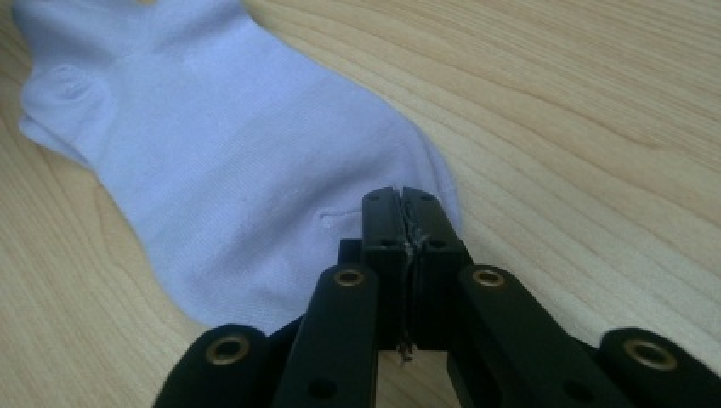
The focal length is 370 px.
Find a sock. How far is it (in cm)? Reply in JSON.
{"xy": [237, 145], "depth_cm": 11.8}
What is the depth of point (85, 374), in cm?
11.0
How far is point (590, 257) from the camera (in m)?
0.11
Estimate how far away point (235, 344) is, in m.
0.06
